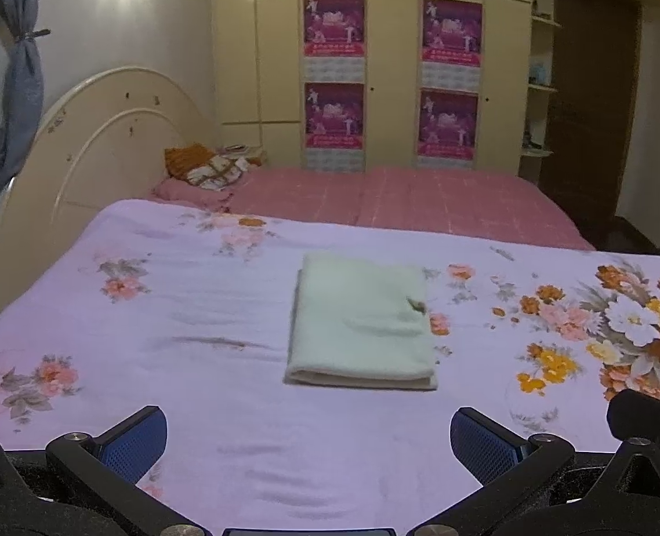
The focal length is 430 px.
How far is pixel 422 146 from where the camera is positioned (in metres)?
2.871

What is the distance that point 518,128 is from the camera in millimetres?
2742

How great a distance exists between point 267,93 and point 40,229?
1.970 meters

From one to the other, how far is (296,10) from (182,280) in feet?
8.099

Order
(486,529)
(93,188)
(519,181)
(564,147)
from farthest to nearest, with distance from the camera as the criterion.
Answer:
(564,147) > (519,181) > (93,188) > (486,529)

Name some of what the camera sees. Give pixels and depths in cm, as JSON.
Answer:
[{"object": "lilac flowered bedsheet", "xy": [134, 323], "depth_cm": 61.3}, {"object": "wardrobe", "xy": [368, 51], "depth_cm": 259.4}, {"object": "pink sheet", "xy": [395, 196], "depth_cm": 198.2}, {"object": "cream headboard", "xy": [89, 166], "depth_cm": 143.5}, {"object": "pale green garment", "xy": [359, 327], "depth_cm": 60.1}]

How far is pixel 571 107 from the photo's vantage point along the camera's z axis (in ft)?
9.819

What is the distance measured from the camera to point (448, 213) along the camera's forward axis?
1.799 metres

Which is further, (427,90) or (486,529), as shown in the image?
(427,90)

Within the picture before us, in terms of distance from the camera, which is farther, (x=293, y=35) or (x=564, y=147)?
(x=564, y=147)

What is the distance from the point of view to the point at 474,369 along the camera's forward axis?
0.546m

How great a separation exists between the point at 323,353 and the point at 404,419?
5.44 inches

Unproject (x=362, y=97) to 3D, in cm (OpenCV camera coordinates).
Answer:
(22.3, -114.0, 274.8)

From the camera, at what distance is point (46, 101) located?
1216 mm

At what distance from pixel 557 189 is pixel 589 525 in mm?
3849

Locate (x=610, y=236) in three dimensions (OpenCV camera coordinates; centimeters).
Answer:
(237.0, -32.1, 311.9)

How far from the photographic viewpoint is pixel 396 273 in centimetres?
70.8

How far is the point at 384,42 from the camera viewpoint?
2.555m
